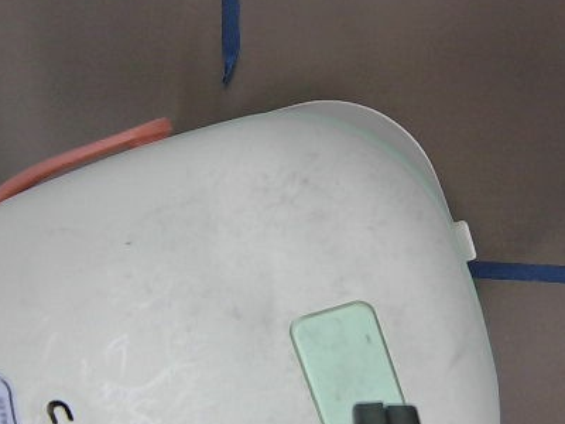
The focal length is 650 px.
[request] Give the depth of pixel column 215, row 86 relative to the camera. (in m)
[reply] 0.369 m
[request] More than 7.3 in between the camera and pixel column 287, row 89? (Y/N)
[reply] Y
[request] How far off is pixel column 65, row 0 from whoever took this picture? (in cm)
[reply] 37.6 cm
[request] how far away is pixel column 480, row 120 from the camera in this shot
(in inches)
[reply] 13.3 in
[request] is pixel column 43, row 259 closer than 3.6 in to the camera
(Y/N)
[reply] N
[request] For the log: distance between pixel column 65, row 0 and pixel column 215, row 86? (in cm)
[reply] 9.7 cm
